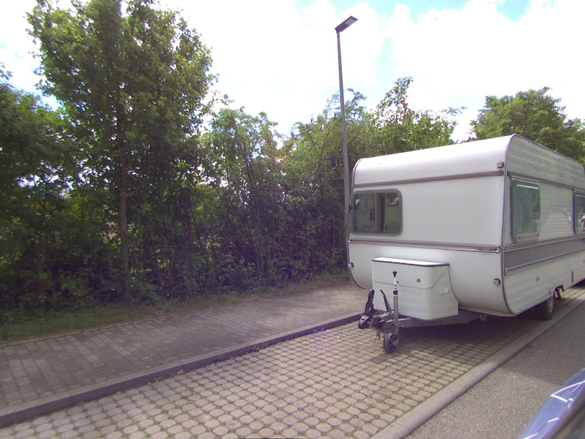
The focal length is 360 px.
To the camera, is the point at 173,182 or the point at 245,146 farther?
the point at 245,146

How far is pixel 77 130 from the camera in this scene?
6001 mm

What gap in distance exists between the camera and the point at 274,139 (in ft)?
28.7

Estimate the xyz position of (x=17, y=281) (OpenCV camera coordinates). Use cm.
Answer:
(-440, 96, 557)

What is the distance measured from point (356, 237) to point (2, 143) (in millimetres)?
5037

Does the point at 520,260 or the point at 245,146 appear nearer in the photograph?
the point at 520,260

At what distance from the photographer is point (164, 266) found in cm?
712

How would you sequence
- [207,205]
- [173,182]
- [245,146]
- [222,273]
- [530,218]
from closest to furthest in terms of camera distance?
[530,218] → [173,182] → [207,205] → [245,146] → [222,273]

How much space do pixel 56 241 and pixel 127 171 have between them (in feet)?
6.25

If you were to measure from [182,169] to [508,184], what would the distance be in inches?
225

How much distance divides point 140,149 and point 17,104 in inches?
87.6

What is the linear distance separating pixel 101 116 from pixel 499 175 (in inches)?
223

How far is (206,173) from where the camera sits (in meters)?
7.05

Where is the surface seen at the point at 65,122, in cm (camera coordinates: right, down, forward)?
(-390, -160, 600)

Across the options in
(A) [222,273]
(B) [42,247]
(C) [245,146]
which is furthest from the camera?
(A) [222,273]

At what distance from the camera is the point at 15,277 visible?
545 cm

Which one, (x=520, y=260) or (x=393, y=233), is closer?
(x=520, y=260)

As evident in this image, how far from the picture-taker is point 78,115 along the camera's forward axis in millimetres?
5985

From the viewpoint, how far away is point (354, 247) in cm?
555

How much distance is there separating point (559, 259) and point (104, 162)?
24.6 ft

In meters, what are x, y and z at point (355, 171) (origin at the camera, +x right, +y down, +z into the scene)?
(0.97, -0.71, 5.67)

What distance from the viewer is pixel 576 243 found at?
20.6ft

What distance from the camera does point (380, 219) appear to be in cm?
535
